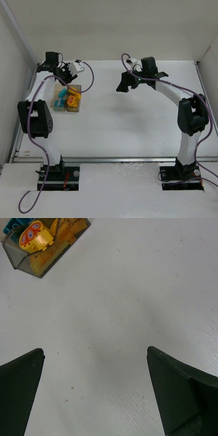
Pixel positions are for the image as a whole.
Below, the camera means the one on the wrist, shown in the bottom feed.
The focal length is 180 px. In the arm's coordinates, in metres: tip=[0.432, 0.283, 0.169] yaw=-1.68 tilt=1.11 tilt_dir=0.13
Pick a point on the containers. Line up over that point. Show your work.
Containers: pixel (28, 263)
Going straight down, the gripper lands at: (137, 355)
Error right in the image ~ -0.186 m
Error up in the image ~ 0.174 m
Image right, in the arm's axes = (cos(yaw), sin(yaw)) = (cos(-1.68), sin(-1.68)) = (-0.109, -0.994)
Image up, in the arm's axes = (-sin(yaw), cos(yaw)) = (0.994, -0.109)
Move = error right * image right + error up * image up = -0.186 * (-0.109, -0.994) + 0.174 * (0.994, -0.109) = (0.193, 0.166) m
New position = tip + move = (0.432, 0.283) + (0.193, 0.166) = (0.625, 0.449) m
Length of the move = sqrt(0.193**2 + 0.166**2) = 0.255 m
Lined up to begin with (within 0.02 m)? 0.255 >= 0.02, so no
